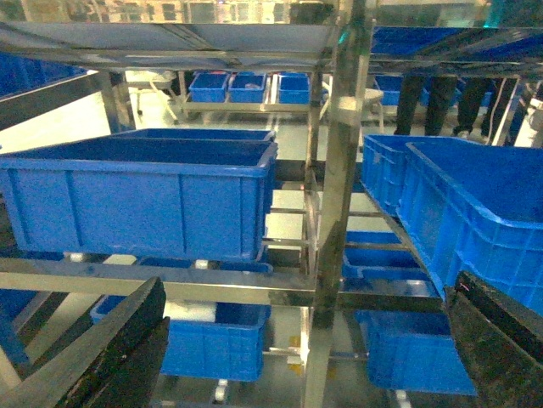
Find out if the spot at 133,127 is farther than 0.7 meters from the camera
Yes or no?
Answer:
yes
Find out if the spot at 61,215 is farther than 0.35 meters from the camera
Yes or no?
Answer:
yes
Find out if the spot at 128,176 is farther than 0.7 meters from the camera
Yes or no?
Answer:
no
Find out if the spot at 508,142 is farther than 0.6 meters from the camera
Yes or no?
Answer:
yes
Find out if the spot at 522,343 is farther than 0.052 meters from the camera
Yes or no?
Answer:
yes
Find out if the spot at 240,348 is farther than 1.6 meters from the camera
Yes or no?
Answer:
no
